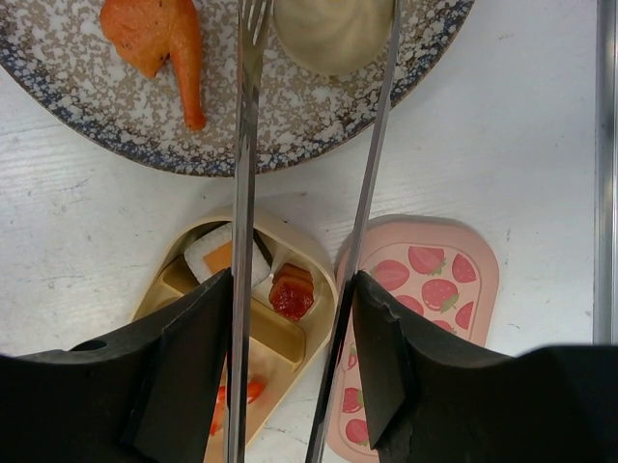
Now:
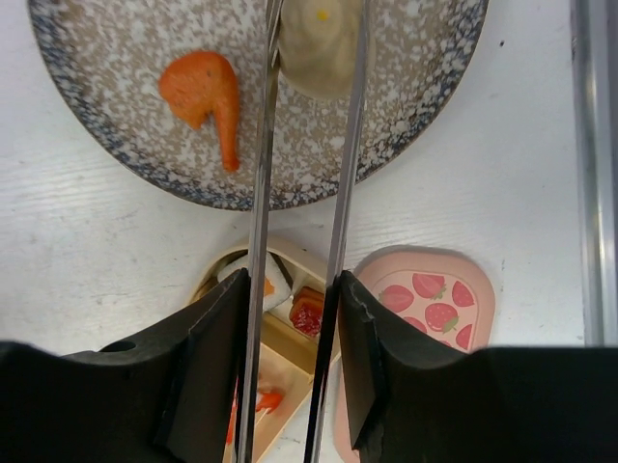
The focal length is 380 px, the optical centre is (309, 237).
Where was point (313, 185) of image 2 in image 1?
[293, 145]
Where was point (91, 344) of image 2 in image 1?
[46, 334]
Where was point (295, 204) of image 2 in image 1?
[273, 168]
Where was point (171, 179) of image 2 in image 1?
[123, 140]
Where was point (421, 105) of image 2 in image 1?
[420, 46]
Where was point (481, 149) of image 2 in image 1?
[487, 102]
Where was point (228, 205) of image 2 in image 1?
[193, 170]
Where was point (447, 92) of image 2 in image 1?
[452, 29]
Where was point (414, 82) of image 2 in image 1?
[412, 19]
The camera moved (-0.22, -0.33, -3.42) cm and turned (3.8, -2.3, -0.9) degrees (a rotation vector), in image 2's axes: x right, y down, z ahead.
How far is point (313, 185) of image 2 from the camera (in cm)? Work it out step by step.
In image 1: (293, 145)
Lens distortion: small
Corrected for the turn = (293, 145) rotated by (-3.8, 2.3, 0.9) degrees = (310, 171)
Disparity in y = 171 − 185 = -14 px
Pixels from centre = 171 − 237 = -66 px
Depth = (focal length × move down − pixels from centre × move ahead) ÷ disparity = (380 × (-0.33) − (-66) × (-3.42)) ÷ (-14) = (-125.4 − 225.72) ÷ (-14) = -351.12 ÷ (-14) = 25.1 cm
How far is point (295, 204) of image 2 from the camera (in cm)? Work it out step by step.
In image 1: (273, 168)
Lens distortion: small
Corrected for the turn = (273, 168) rotated by (-3.8, 2.3, 0.9) degrees = (289, 193)
Disparity in y = 193 − 204 = -11 px
Pixels from centre = 193 − 237 = -44 px
Depth = (focal length × move down − pixels from centre × move ahead) ÷ disparity = (380 × (-0.33) − (-44) × (-3.42)) ÷ (-11) = (-125.4 − 150.48) ÷ (-11) = -275.88 ÷ (-11) = 25.1 cm
